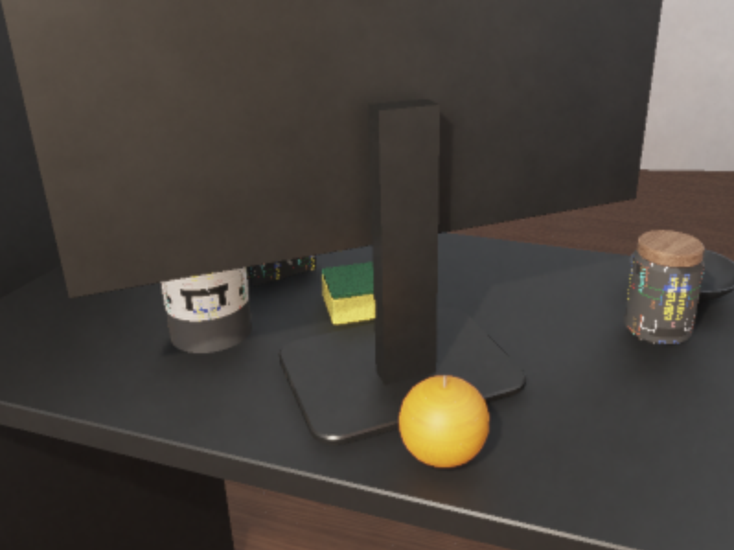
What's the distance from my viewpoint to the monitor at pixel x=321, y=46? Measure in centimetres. Measured from the camera, the monitor at pixel x=321, y=46 is 53.6 centimetres away.
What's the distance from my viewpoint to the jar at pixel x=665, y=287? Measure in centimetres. Measured from the camera, the jar at pixel x=665, y=287 is 69.0 centimetres away.
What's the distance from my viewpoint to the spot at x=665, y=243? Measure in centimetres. Measured from the camera, the spot at x=665, y=243 is 70.0 centimetres away.
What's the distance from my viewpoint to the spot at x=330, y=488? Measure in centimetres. Measured from the camera, the spot at x=330, y=488 is 58.0 centimetres away.
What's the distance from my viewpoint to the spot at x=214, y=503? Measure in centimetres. Measured from the camera, the spot at x=214, y=503 is 144.6 centimetres away.
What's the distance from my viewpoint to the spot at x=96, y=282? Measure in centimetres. Measured from the camera, the spot at x=96, y=282 is 55.9 centimetres away.
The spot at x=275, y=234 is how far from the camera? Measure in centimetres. The spot at x=275, y=234 lies at roughly 59.2 centimetres from the camera.
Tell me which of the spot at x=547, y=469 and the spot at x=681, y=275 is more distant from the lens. Comparing how far the spot at x=547, y=469 and the spot at x=681, y=275 are from the camera, the farther is the spot at x=681, y=275.
